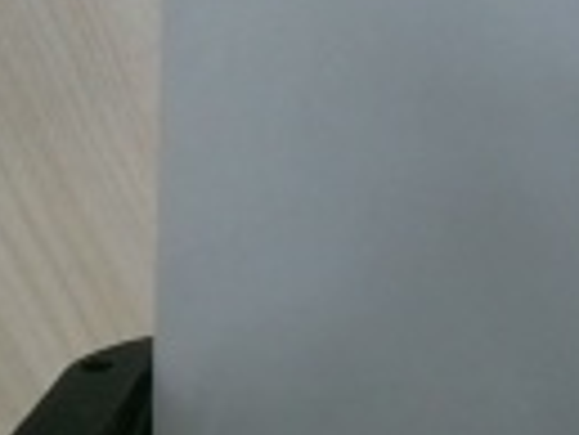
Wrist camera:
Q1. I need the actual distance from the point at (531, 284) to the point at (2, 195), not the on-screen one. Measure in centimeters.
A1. ~16.9 centimetres

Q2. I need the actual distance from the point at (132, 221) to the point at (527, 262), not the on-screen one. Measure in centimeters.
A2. ~15.4 centimetres

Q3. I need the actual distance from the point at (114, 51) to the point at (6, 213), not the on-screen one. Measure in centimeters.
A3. ~4.4 centimetres

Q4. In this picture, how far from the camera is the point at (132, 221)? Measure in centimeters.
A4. ~20.6 centimetres

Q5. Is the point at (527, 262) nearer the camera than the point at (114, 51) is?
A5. yes

